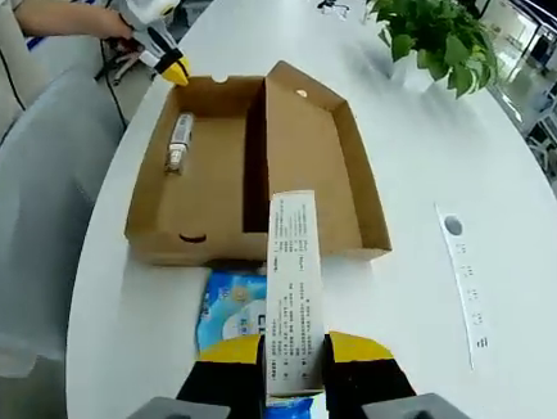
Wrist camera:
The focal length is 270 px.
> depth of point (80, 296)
Approximately 10.9 inches.
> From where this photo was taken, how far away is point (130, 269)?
That's 12.2 inches.
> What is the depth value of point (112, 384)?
8.9 inches or so.
